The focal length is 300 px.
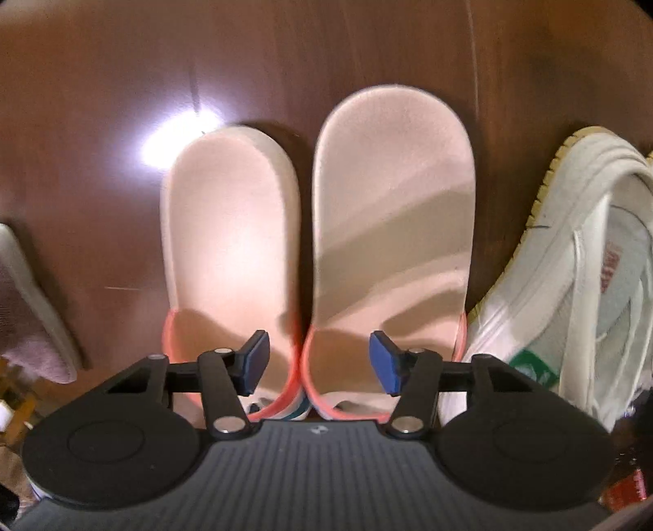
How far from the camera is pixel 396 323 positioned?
0.156 m

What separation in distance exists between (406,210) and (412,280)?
0.118 ft

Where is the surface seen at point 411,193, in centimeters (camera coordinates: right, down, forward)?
(5.0, -3.6, 15.3)

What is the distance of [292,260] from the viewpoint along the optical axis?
172 mm

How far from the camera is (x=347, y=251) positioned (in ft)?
0.490

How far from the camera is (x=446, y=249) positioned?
14.3 centimetres

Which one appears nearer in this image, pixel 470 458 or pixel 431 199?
pixel 470 458

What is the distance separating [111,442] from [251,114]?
171 millimetres

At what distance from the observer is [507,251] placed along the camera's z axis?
17.4cm

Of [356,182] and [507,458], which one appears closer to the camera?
[507,458]

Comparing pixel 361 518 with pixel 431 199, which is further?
pixel 431 199

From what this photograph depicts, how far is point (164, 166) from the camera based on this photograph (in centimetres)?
18.3

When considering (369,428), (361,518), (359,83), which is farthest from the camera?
(359,83)

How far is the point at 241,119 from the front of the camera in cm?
16.3

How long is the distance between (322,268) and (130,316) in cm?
22.5

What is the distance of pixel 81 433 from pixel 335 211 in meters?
0.141

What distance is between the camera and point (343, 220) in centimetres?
15.0

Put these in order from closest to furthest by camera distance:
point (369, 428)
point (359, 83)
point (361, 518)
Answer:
point (361, 518), point (369, 428), point (359, 83)

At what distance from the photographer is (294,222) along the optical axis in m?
0.168

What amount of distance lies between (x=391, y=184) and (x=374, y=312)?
0.222 ft

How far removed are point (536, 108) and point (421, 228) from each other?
4.43 inches

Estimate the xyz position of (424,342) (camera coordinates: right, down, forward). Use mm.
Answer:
(59, 43, 156)

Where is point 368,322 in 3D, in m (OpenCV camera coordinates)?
(0.028, 0.031, 0.158)
